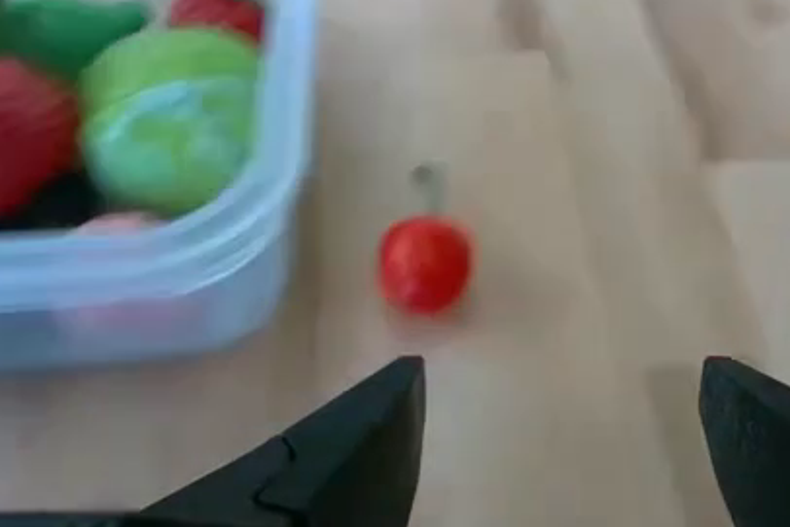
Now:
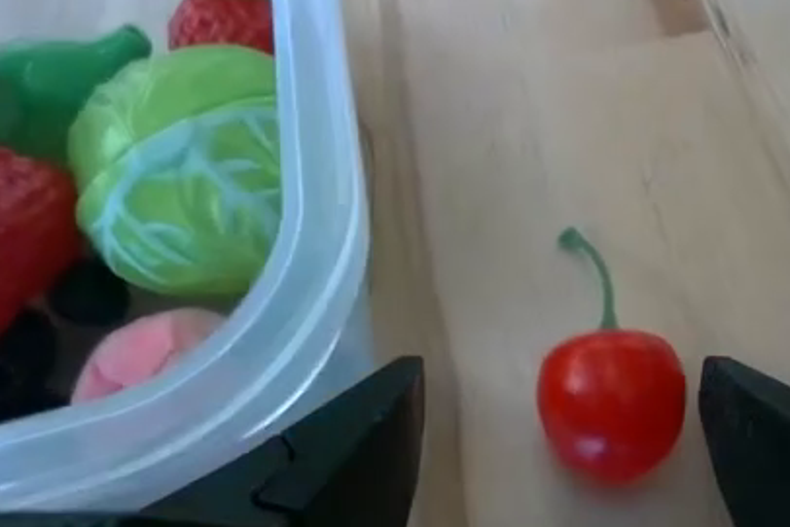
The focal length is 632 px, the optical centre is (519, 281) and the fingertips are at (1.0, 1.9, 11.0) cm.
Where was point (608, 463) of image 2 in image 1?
[415, 300]
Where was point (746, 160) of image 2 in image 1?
[547, 139]
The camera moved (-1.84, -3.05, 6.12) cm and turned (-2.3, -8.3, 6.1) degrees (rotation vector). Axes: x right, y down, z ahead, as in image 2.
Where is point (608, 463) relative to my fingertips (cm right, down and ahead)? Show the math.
In image 1: (415, 300)
Lens distortion: small
Corrected for the turn = (415, 300) rotated by (2.3, 8.3, -6.1) degrees = (509, 281)
Shift in y = 281 - 463 = -182 px
Pixels from centre = 281 - 281 = 0 px
Depth = (focal length × move down - pixels from centre × move ahead) / shift = (632 × (-3.05) - 0 × 6.12) / (-182) = (-1927.6 - 0) / (-182) = -1927.6 / (-182) = 10.6 cm
Right of the camera = (x - centre x) × depth / focal length = (608 - 519) × 10.6 / 632 = 1.5 cm
Down from the camera = (y - centre y) × depth / focal length = (463 - 281) × 10.6 / 632 = 3.1 cm
Offset = (right, down, depth) - fingertips = (1.5, 3.1, 10.6) - (1.0, 1.9, 11.0) = (0.5, 1.2, -0.4) cm
Would the fingertips close on that exact spot? yes
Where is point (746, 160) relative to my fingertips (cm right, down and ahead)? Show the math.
In image 1: (547, 139)
Lens distortion: small
Corrected for the turn = (547, 139) rotated by (2.3, 8.3, -6.1) degrees = (623, 102)
Shift in x = 623 - 746 = -123 px
Pixels from centre = 623 - 519 = 104 px
Depth = (focal length × move right - pixels from centre × move ahead) / shift = (632 × (-1.84) - 104 × 6.12) / (-123) = (-1162.88 - 636.48) / (-123) = -1799.36 / (-123) = 14.6 cm
Right of the camera = (x - centre x) × depth / focal length = (746 - 519) × 14.6 / 632 = 5.2 cm
Down from the camera = (y - centre y) × depth / focal length = (160 - 281) × 14.6 / 632 = -2.8 cm
Offset = (right, down, depth) - fingertips = (5.2, -2.8, 14.6) - (1.0, 1.9, 11.0) = (4.2, -4.7, 3.6) cm
Would the fingertips close on that exact spot? no
